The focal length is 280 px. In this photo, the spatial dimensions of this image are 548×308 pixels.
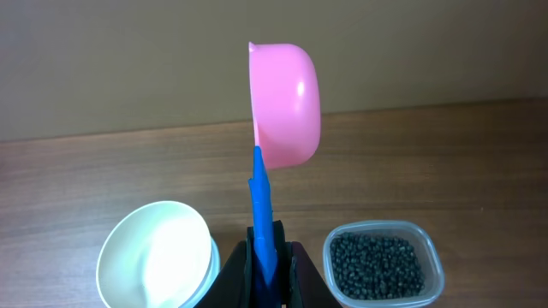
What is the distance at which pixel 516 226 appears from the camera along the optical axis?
1.571 ft

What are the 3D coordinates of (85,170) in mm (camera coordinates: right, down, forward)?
(-420, 39, 622)

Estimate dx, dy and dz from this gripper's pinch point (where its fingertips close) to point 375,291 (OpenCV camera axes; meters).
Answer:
(0.147, 0.160, 0.294)

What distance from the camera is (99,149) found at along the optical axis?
25.76 inches

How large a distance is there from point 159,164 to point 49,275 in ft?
0.91

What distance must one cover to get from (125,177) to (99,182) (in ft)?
0.19

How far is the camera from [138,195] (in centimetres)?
57.5

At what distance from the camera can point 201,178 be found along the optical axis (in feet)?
1.92

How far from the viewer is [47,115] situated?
2.044 ft

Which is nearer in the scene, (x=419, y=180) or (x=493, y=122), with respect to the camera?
(x=419, y=180)

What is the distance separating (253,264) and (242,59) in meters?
0.49

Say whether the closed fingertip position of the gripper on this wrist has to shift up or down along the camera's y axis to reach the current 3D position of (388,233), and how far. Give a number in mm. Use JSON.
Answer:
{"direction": "down", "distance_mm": 92}

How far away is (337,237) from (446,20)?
41.2 centimetres

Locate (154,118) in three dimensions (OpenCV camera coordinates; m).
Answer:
(-0.273, -0.082, 0.649)

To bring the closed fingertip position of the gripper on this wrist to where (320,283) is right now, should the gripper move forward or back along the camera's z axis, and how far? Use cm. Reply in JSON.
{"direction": "back", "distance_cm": 2.9}

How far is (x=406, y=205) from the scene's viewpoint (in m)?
0.52

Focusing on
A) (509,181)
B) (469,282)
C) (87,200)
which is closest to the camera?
(469,282)

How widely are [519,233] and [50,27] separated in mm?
863

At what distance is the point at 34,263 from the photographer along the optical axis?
512mm

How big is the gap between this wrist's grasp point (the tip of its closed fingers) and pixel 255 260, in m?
0.02

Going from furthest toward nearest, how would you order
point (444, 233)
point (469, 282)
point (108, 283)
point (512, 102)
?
1. point (512, 102)
2. point (444, 233)
3. point (469, 282)
4. point (108, 283)

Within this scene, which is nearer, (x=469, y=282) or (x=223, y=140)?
(x=469, y=282)

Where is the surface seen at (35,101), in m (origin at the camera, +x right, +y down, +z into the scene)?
(-0.503, -0.111, 0.587)

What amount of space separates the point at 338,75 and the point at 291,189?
0.25 meters

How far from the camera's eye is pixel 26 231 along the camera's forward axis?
1.805 feet

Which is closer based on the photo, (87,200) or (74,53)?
(74,53)

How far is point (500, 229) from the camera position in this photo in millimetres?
478
